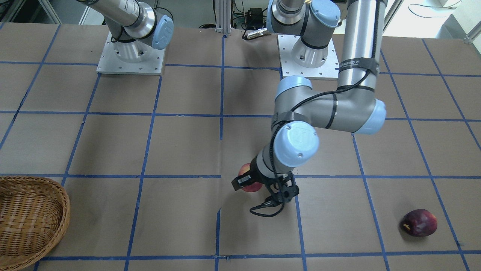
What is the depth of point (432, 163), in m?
0.912
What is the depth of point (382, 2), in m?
0.531
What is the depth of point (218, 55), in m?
1.123
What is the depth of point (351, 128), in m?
0.535
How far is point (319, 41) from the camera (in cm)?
99.2
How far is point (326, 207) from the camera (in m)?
0.822
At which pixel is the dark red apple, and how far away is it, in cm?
(418, 222), 74.3 cm
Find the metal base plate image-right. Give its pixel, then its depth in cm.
(330, 69), 109.4 cm
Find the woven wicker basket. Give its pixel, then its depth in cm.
(35, 212), 75.1 cm
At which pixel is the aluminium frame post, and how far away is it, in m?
(223, 7), 1.089 m
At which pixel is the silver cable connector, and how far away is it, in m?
(253, 34), 1.170 m
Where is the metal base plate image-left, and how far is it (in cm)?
(108, 61), 106.3 cm
